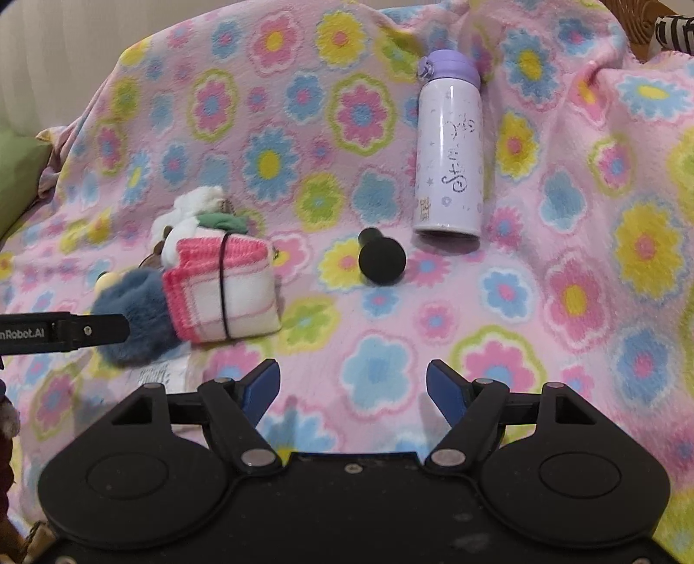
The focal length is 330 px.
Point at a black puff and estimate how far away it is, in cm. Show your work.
Pixel: (381, 258)
Opposite edges: (382, 234), (382, 285)
Apparent size = 285 - 234 = 51 px
Physical size: about 4.1 cm
Depth = focal length * physical size / apparent size = 330 * 4.1 / 51 = 26.5 cm
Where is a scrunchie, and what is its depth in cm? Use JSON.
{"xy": [134, 316], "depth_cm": 19.9}
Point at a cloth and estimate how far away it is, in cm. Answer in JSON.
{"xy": [226, 290], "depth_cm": 20.8}
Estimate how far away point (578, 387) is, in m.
0.162
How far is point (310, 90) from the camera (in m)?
0.274
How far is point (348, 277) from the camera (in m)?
0.272
